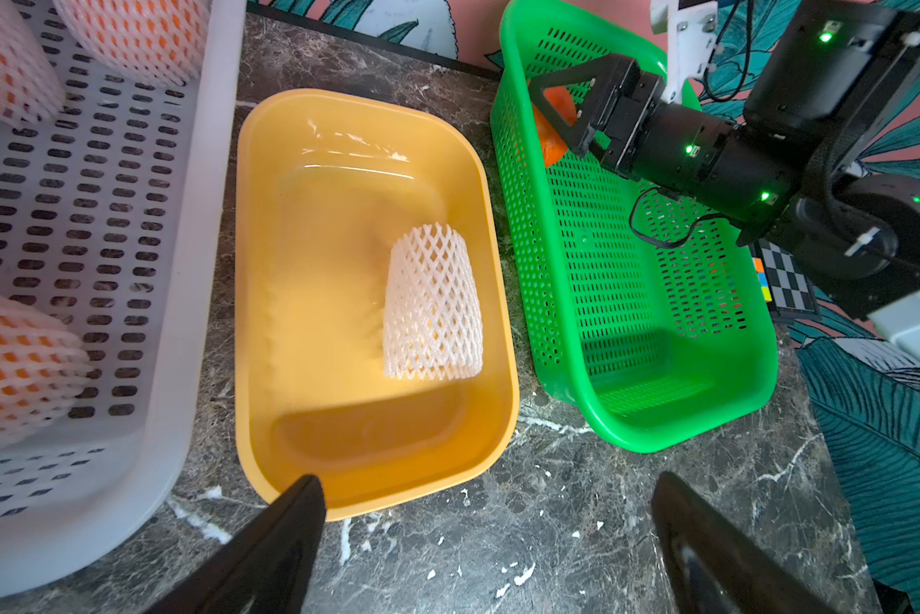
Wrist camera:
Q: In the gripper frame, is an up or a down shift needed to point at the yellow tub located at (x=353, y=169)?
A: Up.
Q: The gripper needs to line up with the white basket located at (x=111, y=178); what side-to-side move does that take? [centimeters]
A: Left by 23.5 cm.
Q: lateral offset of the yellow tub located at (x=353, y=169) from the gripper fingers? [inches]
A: Left by 4.3 in.
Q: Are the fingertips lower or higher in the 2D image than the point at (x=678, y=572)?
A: Higher.
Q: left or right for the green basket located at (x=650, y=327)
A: Right.
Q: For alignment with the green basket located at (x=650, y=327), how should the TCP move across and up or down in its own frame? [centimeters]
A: Right by 19.7 cm, then down by 13.1 cm.
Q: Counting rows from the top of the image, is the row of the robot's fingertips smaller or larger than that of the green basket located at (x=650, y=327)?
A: Larger.
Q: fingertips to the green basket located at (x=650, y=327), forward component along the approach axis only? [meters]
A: 0.289 m.
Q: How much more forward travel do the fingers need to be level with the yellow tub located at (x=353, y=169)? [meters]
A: 0.242 m.
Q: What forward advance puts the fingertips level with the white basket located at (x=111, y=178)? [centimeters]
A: 16.4 cm.
